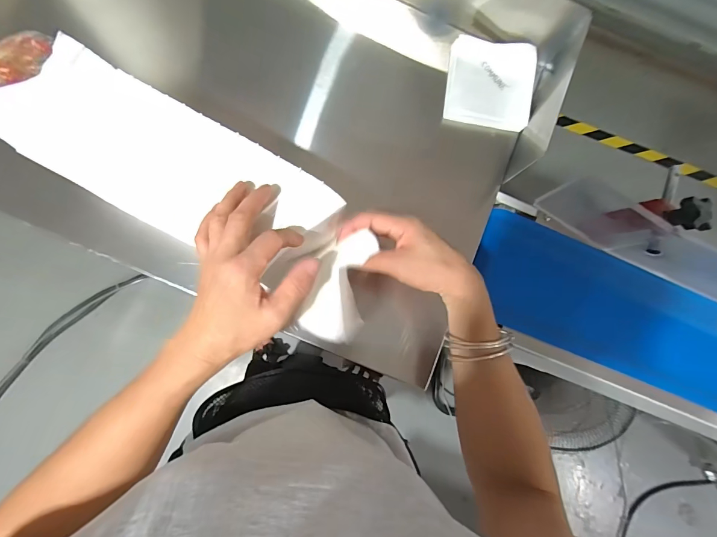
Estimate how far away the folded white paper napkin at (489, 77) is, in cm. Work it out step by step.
Edge pixels: (496, 43), (485, 128)
Actual span ≈ 12.2 cm
Span in the image = √((496 - 485)² + (128 - 43)²) = 86 px
Focal length ≈ 350 px
Distance from the camera = focal length × actual span / span in the image = 350 × 12.2 / 86 = 49.7 cm
